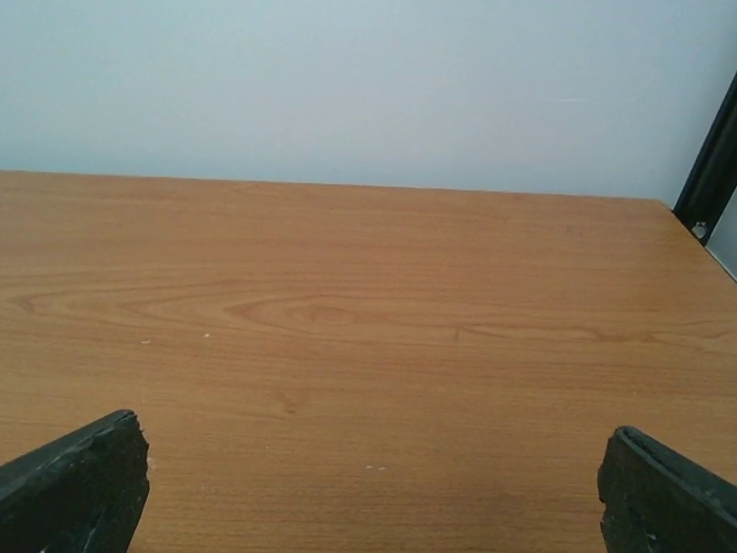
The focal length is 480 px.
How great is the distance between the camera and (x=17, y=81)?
43.9 centimetres

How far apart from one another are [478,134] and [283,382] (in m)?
0.302

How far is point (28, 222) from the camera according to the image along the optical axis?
39.3cm

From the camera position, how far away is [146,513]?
7.84 inches

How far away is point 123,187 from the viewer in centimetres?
44.9

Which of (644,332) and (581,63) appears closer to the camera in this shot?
(644,332)

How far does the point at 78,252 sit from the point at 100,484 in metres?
0.332

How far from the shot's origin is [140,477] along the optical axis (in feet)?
0.306

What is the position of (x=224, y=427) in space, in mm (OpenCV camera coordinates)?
(-71, 75, 234)

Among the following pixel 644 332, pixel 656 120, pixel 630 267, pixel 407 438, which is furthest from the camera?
pixel 656 120

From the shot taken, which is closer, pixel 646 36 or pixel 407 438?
pixel 407 438

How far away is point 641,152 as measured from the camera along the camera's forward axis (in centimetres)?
44.1

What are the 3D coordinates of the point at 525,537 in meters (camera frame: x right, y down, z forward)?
(0.065, 0.108, 0.193)

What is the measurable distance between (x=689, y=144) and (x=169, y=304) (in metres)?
0.468

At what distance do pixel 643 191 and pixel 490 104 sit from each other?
0.594ft

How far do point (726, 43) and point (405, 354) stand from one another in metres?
0.373

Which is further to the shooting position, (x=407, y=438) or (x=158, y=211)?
(x=158, y=211)

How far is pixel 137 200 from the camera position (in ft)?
1.407

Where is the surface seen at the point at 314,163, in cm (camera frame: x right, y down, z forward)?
(-5.3, -11.2, 46.9)

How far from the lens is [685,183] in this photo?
17.96 inches

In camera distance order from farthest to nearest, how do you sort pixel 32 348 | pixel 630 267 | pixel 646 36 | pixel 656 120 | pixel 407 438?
pixel 656 120, pixel 646 36, pixel 630 267, pixel 32 348, pixel 407 438

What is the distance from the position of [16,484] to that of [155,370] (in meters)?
0.210

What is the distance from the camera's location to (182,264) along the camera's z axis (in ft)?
1.142
